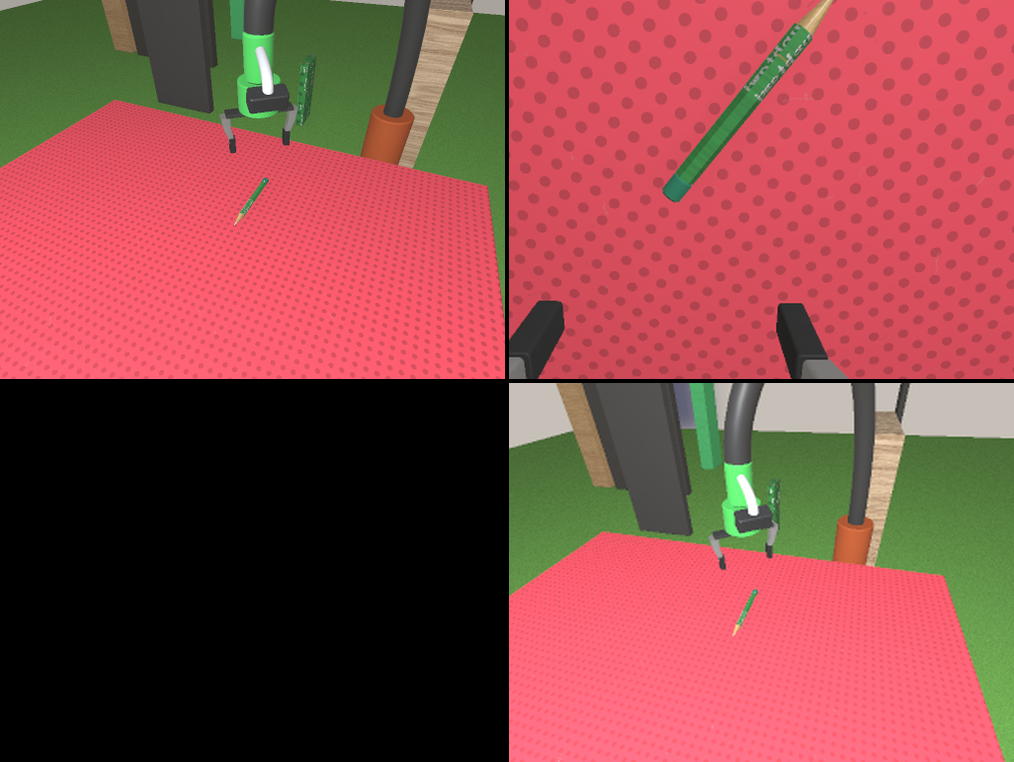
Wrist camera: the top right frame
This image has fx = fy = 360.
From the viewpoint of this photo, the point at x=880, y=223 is 0.198 metres away.
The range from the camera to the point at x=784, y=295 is 0.203 metres.
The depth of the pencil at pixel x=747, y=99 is 0.159 metres.
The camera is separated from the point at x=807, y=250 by 0.197 metres.
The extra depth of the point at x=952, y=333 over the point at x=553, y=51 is 0.077 metres.
